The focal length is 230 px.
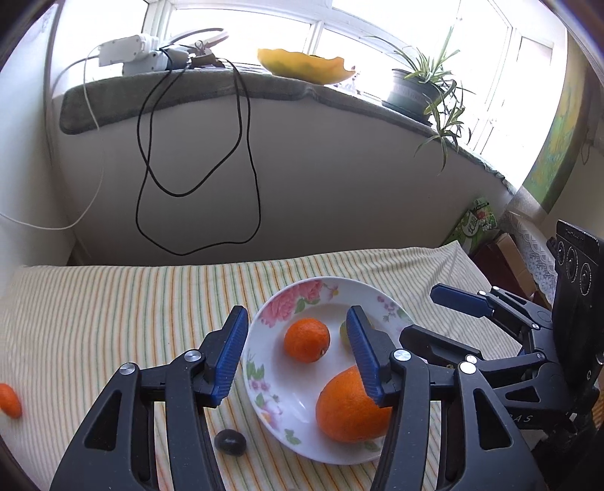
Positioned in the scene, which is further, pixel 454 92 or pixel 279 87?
pixel 454 92

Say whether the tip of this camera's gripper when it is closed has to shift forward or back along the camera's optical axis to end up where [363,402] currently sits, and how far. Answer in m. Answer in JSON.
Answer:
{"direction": "back", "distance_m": 0.018}

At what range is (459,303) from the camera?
15.7 centimetres

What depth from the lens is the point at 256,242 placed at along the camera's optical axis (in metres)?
0.509

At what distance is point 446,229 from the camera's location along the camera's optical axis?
0.749 meters

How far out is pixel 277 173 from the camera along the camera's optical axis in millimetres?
405

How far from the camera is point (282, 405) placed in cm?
14.7

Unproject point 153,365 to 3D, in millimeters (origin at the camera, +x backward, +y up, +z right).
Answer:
(-154, -98, -123)

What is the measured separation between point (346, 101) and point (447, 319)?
386 mm

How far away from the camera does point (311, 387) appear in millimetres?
177

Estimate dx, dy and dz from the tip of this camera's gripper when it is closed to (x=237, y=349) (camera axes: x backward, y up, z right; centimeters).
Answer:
(3.8, -0.8, -2.6)

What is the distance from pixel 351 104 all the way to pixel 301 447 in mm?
462

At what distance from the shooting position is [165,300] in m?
0.201

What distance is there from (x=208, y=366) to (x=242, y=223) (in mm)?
409

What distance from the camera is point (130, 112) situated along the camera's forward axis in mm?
231

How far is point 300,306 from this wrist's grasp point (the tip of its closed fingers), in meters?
0.086

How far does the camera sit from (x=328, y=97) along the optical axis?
1.061 feet

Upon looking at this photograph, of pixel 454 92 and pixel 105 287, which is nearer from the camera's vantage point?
pixel 105 287

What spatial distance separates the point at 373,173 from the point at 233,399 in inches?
18.78

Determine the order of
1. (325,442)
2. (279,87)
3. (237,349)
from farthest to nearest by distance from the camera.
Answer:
(279,87) > (325,442) > (237,349)

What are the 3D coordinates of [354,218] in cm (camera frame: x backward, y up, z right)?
(-55.4, 8.0, 14.0)

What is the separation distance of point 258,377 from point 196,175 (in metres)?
0.328

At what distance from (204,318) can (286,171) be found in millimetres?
301

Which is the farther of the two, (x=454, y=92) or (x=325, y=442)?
(x=454, y=92)

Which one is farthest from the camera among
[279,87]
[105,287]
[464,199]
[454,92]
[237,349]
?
[464,199]

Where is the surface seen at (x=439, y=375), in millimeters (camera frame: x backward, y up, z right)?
(-64, -45, 52)

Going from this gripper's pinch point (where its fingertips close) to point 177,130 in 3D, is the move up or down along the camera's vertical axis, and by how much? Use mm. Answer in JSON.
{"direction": "up", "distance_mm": 217}
